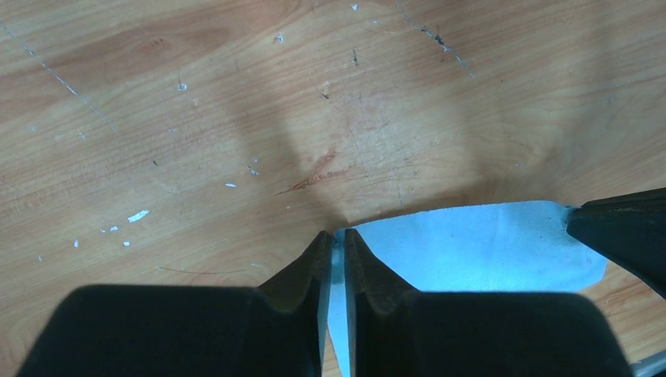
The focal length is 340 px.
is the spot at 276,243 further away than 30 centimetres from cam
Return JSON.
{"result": false}
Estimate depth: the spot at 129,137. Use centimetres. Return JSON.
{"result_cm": 12.4}
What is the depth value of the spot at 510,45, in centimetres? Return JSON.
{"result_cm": 13.9}
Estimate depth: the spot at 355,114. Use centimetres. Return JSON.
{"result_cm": 13.7}
